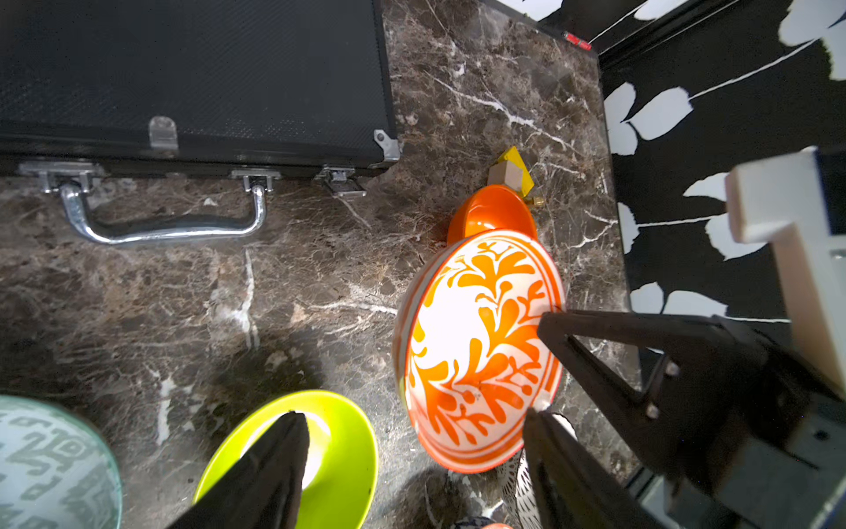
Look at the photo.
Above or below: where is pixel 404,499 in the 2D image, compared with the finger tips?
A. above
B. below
B

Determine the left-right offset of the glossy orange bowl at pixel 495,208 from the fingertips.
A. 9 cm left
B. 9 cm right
B

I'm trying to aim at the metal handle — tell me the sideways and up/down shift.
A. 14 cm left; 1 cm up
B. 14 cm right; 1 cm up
A

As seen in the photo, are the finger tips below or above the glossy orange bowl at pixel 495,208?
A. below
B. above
A

